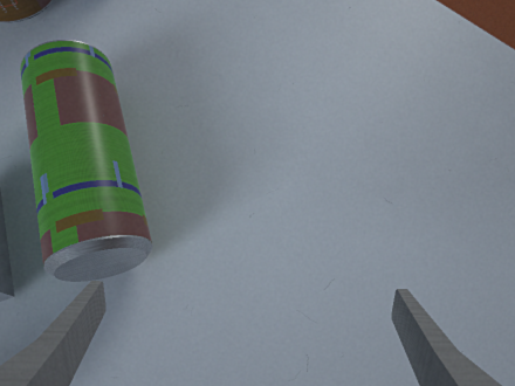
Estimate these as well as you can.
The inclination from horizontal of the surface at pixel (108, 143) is 46 deg.
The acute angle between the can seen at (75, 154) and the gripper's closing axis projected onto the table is 71 deg.
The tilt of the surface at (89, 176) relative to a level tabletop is 18 deg.
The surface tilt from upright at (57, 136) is 83 deg.
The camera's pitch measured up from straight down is 23 deg.
